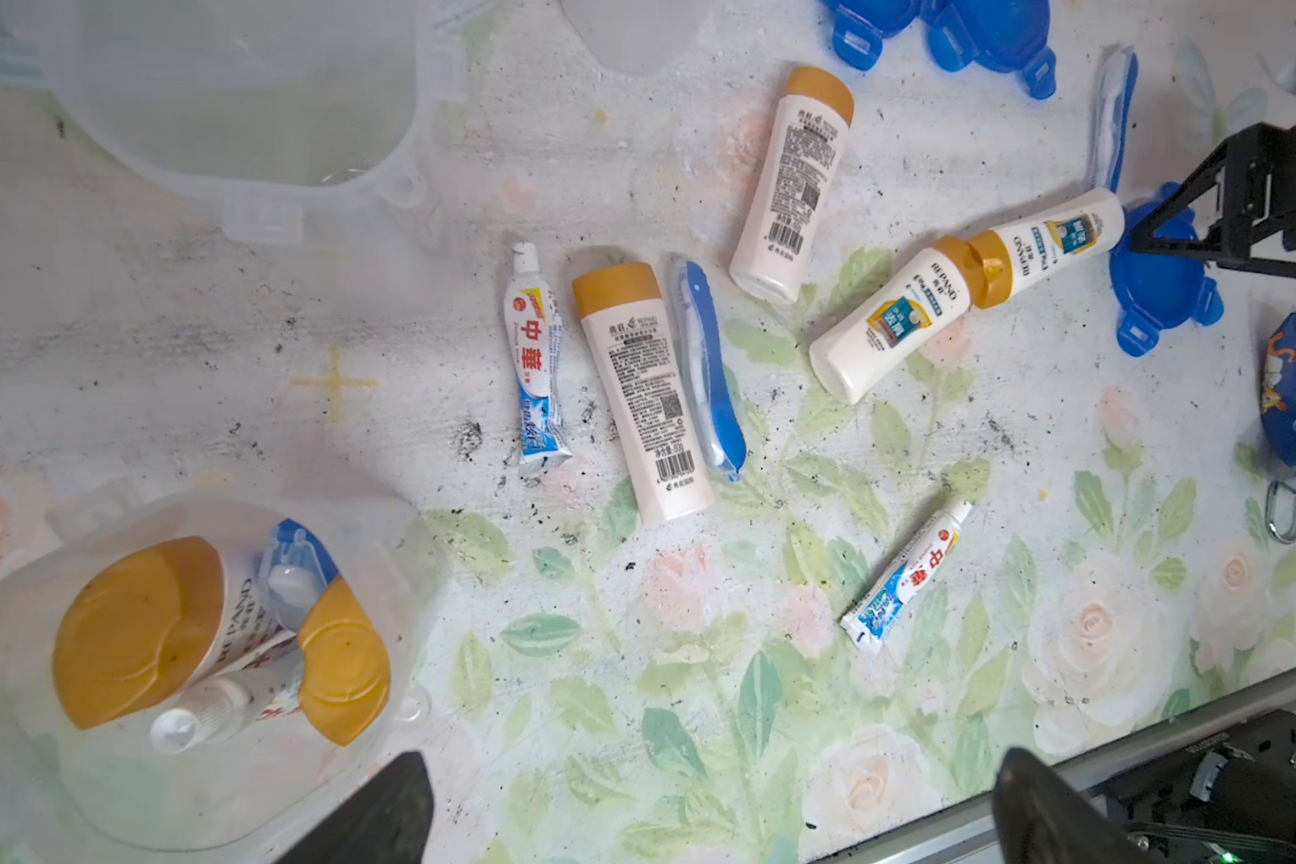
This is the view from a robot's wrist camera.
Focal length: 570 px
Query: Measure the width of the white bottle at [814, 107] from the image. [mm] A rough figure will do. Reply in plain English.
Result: About 36 mm across.
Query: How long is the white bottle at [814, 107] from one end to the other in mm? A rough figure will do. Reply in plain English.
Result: About 124 mm, I think.
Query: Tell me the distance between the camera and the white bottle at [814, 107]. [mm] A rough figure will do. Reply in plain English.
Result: That's 307 mm.
